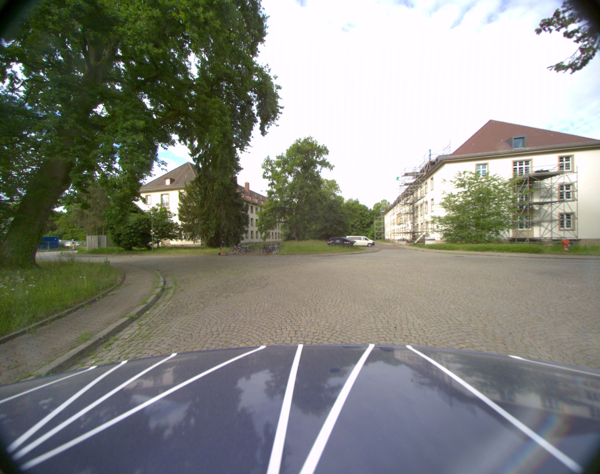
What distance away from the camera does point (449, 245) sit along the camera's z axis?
2313cm

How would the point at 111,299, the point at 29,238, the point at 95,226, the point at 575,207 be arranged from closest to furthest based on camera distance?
the point at 111,299
the point at 29,238
the point at 575,207
the point at 95,226

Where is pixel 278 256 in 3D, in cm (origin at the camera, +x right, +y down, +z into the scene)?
(-228, 168, 2095)

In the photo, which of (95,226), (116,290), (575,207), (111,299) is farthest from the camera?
(95,226)

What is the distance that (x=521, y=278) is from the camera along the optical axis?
7931mm

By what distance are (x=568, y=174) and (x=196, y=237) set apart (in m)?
47.1

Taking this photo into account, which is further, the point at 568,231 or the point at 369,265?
the point at 568,231

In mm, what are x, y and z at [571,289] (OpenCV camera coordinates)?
(8171, 1505, 6377)

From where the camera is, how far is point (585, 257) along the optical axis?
48.9ft

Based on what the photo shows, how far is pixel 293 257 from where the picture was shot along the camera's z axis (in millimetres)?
19995

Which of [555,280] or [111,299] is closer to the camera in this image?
[111,299]

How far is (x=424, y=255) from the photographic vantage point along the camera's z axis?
17.2 metres

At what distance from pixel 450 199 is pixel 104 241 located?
4837 cm

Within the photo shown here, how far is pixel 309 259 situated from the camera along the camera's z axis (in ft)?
53.6

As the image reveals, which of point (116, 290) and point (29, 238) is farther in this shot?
point (29, 238)

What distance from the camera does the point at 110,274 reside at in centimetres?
966

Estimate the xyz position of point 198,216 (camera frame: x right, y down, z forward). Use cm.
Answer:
(-1326, -289, 2711)

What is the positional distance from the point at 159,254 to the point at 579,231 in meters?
50.4

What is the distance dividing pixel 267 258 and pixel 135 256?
17.5 meters

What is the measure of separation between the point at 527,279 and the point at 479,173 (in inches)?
897

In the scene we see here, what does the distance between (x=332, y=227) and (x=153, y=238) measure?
38.4m

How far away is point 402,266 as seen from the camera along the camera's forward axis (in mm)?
11177

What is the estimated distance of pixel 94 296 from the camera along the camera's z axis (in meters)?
6.02
